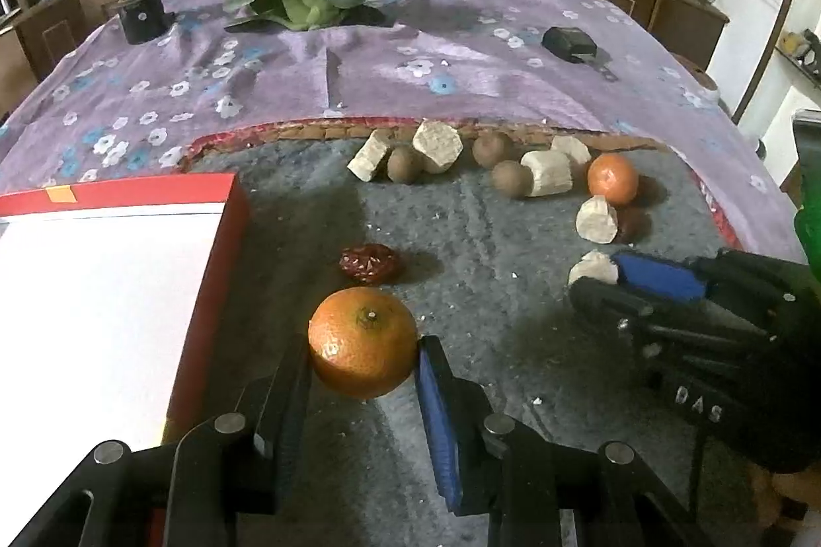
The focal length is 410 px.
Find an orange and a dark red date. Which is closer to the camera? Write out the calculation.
Orange: pixel (363, 343), depth ≈ 10.8 cm
Dark red date: pixel (370, 263), depth ≈ 18.9 cm
Depths: 10.8 < 18.9
Closer to the camera: orange
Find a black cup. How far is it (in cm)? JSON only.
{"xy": [142, 12], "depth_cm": 38.7}
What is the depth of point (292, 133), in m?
0.255
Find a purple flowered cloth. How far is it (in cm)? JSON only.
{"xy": [301, 72], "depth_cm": 32.8}
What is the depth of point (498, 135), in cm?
22.8
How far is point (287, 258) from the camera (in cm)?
20.4
